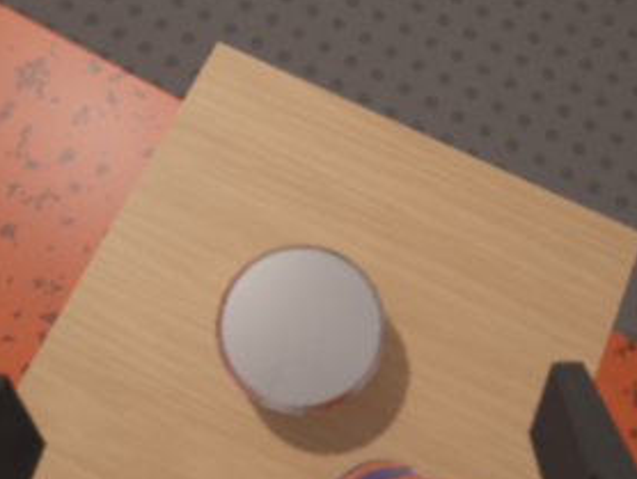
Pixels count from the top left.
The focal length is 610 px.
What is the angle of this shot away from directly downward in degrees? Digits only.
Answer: 17
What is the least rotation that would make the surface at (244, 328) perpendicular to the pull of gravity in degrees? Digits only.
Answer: 0
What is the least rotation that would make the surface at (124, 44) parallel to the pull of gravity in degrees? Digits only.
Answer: 90
